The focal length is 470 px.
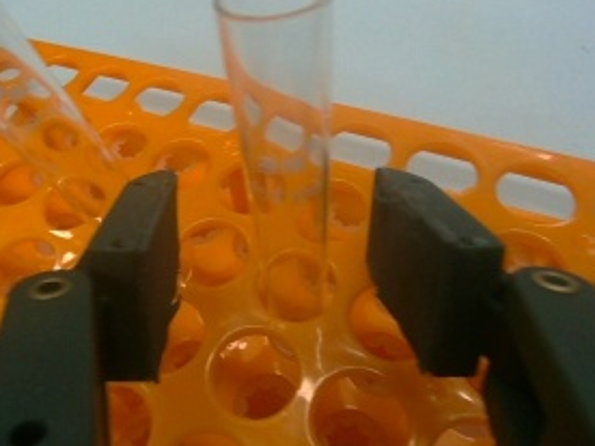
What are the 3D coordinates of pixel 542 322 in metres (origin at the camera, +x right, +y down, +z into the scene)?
(0.031, 0.013, 0.064)

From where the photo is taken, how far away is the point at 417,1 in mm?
253

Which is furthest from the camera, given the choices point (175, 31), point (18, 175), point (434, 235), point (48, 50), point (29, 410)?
point (175, 31)

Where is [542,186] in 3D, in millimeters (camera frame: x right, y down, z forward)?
(88, -14, 181)

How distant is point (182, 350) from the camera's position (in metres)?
0.103

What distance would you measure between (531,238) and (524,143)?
0.093m

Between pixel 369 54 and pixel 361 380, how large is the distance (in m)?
0.175

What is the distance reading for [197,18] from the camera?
256 millimetres

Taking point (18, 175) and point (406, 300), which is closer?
point (406, 300)

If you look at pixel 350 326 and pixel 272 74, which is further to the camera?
pixel 350 326

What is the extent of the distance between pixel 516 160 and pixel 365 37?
0.448 ft

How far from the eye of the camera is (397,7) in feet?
0.823

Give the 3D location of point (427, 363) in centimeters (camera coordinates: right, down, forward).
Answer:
(2.1, 2.2, 7.9)

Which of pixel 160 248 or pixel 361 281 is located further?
pixel 361 281

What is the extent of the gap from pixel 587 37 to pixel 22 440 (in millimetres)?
265

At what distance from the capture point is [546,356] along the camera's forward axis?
6.0 centimetres

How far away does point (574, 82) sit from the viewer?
211 mm

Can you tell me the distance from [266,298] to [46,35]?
9.46 inches

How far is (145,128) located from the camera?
0.140 meters

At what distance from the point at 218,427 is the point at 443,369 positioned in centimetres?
4.4

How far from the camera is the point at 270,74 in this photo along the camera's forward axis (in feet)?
0.205

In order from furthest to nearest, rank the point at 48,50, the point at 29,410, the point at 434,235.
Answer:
1. the point at 48,50
2. the point at 434,235
3. the point at 29,410

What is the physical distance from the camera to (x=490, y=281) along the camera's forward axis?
74mm
